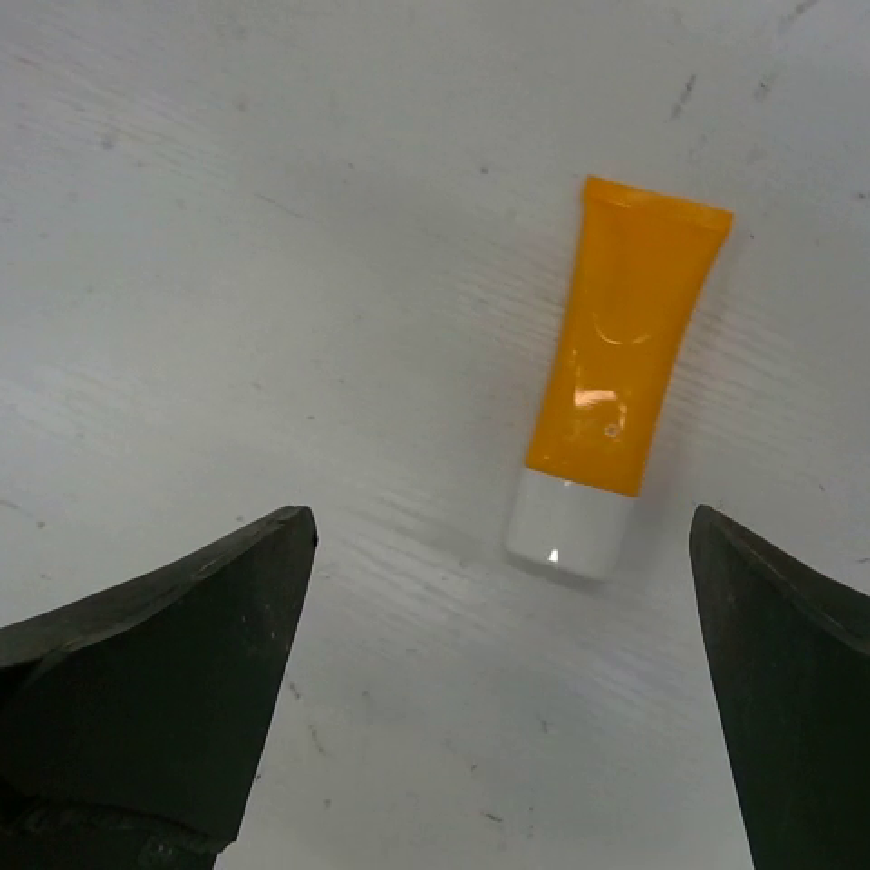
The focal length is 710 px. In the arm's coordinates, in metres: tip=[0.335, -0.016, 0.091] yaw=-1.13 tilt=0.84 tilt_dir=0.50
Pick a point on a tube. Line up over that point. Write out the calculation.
Tube: pixel (647, 245)
Going straight down, the gripper lands at: (525, 489)
Gap right in the picture ≈ 0.036 m
Gap up in the picture ≈ 0.072 m
Picture right, in the arm's axes = (cos(yaw), sin(yaw)) = (cos(-1.13), sin(-1.13)) = (0.427, -0.904)
Picture up, in the arm's axes = (-sin(yaw), cos(yaw)) = (0.904, 0.427)
Move = gap right * picture right + gap up * picture up = 0.036 * (0.427, -0.904) + 0.072 * (0.904, 0.427) = (0.080, -0.002) m
Goal = tip + move = (0.335, -0.016) + (0.080, -0.002) = (0.415, -0.018) m
Distance to move = sqrt(0.080^2 + (-0.002)^2) = 0.080 m
Lined up before moving (within 0.02 m)? 0.080 >= 0.02, so no
